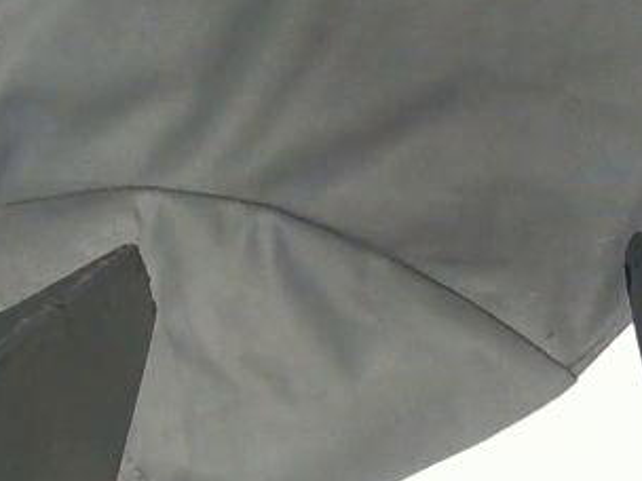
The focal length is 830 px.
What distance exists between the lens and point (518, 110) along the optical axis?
0.22 metres

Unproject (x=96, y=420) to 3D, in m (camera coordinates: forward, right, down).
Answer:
(0.128, -0.033, 0.026)

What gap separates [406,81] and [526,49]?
0.111 feet

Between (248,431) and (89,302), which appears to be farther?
(248,431)

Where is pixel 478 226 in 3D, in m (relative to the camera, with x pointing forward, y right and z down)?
(0.234, 0.045, -0.004)

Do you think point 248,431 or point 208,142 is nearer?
point 208,142

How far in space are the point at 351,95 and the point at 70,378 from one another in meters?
0.13

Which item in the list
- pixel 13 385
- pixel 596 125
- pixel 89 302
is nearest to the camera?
pixel 13 385

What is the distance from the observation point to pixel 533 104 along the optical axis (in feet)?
0.72

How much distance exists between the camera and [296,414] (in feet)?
0.88

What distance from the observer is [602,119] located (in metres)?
0.22

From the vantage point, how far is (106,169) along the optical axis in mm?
252

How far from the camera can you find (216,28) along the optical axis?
9.04 inches

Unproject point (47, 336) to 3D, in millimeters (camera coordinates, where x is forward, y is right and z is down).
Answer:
(110, -35, 12)

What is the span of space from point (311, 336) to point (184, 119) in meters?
0.08

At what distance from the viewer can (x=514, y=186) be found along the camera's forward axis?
0.748 ft

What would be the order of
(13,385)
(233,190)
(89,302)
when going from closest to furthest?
(13,385)
(89,302)
(233,190)

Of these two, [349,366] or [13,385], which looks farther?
[349,366]

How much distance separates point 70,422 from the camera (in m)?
0.12

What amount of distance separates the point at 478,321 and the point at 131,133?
11.6 centimetres

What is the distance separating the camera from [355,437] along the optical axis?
0.874 feet

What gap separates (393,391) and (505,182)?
0.07m

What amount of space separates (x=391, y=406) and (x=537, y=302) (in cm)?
5.7
